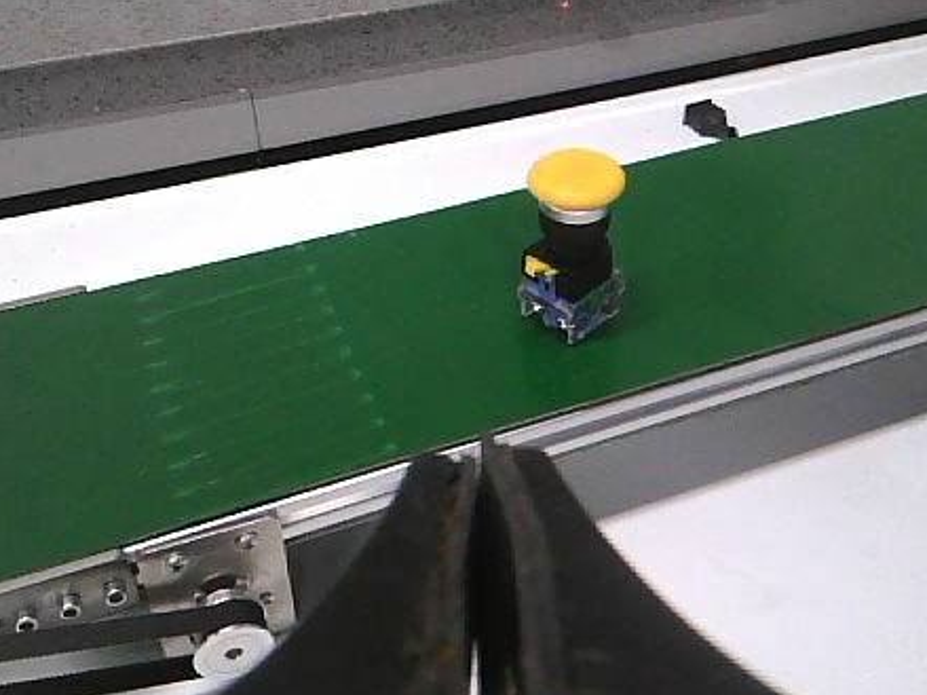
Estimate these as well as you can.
Operator: Looking at the picture, what's the actual width of the yellow button at (571, 180)?
Robot: 36 millimeters
Operator: How far does the green conveyor belt lie from the point of view of this shot?
Robot: 403 millimeters
